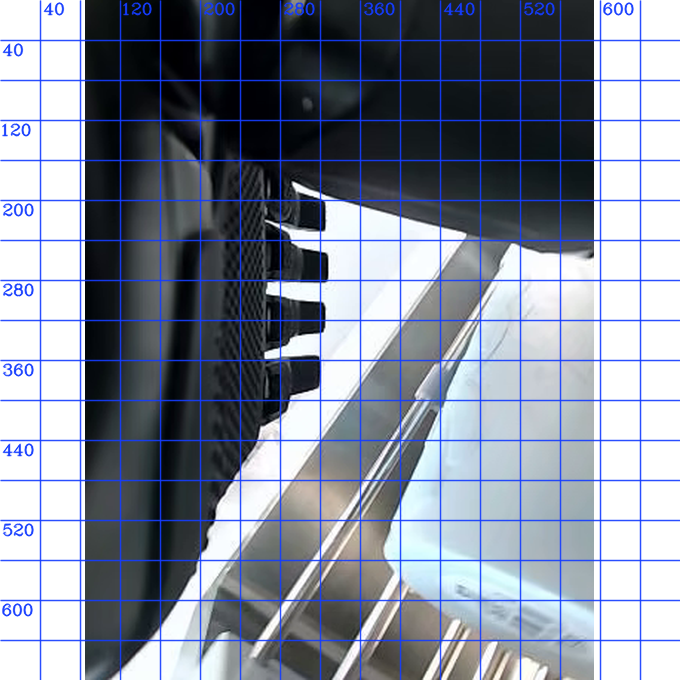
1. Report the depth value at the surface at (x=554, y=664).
approximately 9.7 centimeters
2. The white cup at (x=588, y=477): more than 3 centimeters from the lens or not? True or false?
true
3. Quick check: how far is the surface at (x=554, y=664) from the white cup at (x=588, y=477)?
approximately 4.9 centimeters
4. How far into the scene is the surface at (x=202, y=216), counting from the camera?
approximately 5.5 centimeters
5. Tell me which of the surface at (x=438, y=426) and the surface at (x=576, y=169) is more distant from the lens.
the surface at (x=438, y=426)
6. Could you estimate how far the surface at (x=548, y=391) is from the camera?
approximately 9.6 centimeters
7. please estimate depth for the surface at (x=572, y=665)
approximately 9.1 centimeters
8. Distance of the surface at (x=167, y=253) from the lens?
approximately 5.0 centimeters
